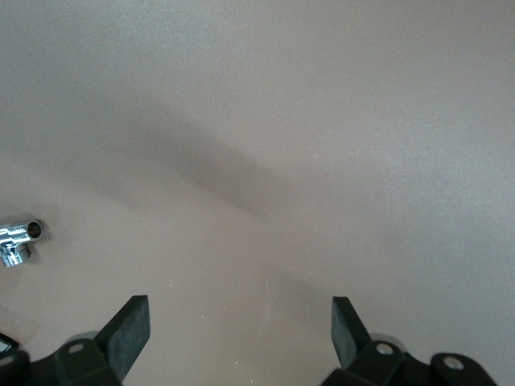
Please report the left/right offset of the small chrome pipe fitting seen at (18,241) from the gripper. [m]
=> Left: 0.195 m
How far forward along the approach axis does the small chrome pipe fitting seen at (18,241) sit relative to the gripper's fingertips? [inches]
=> About 3.9 in
